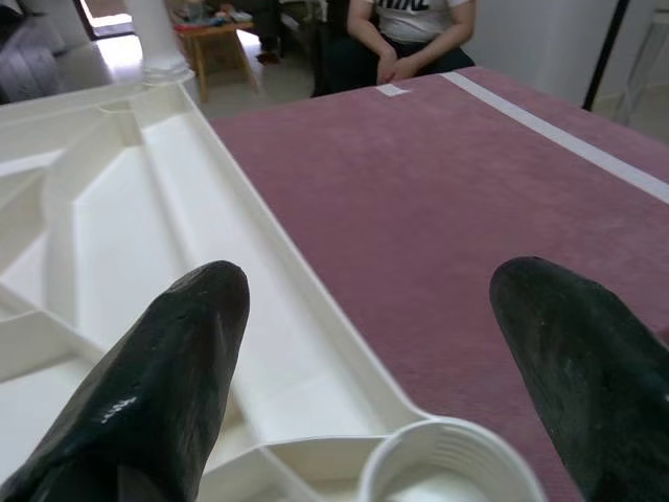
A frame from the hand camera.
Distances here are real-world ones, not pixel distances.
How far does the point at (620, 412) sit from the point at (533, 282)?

0.030 metres

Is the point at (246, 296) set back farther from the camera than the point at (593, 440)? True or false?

True

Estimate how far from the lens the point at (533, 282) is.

0.086 metres

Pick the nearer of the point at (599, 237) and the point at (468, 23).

The point at (599, 237)

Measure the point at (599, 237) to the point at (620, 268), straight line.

0.035 metres

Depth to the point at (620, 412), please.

0.062 metres

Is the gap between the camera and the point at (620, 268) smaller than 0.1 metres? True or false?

False

